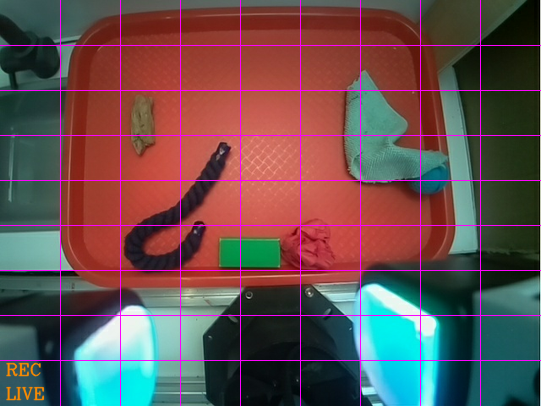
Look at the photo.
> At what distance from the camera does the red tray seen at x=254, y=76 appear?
12.0 in
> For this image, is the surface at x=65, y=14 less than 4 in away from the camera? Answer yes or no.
no
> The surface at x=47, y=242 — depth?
11.4 in
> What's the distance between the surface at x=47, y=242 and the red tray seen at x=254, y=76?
11.4 in
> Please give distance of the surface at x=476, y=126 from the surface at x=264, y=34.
10.4 in
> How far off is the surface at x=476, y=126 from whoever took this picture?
11.8 in
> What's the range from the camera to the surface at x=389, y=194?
11.7 in
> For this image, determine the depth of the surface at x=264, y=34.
12.2 in
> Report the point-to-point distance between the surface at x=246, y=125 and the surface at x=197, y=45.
4.3 in
